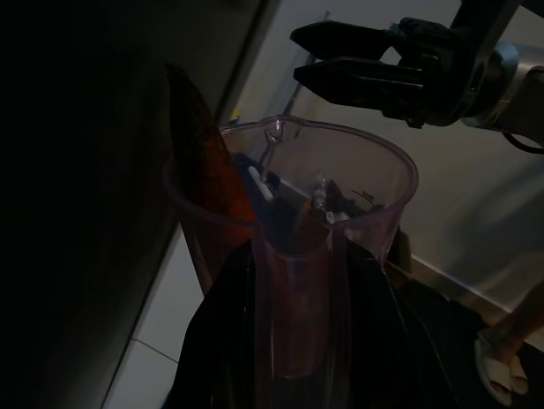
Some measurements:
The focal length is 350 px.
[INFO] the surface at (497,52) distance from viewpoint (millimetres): 255
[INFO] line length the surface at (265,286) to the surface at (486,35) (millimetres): 229
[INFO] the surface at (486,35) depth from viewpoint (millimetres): 220
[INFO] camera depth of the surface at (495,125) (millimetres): 281
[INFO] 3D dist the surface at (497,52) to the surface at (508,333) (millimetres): 1104
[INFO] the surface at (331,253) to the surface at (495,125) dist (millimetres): 261
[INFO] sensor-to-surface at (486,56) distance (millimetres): 228
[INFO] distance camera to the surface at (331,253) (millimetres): 92
